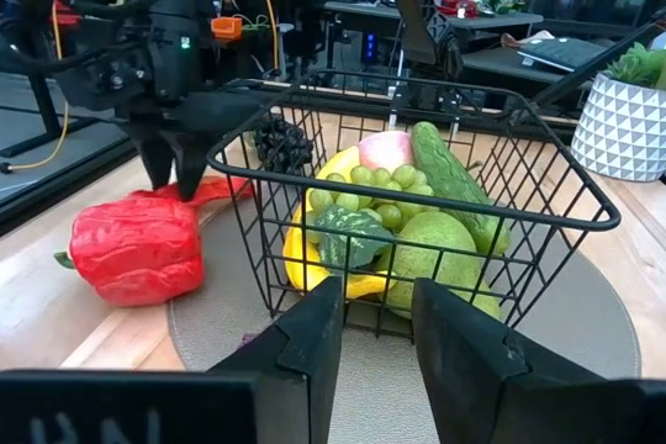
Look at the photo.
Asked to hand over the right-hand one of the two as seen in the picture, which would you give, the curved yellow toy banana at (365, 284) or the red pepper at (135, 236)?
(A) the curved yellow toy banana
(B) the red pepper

(A)

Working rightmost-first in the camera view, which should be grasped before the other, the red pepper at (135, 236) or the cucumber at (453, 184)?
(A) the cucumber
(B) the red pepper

(A)

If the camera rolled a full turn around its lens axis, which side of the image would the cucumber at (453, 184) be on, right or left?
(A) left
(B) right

(B)

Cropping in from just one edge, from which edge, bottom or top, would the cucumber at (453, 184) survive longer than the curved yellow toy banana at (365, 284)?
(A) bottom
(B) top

(A)

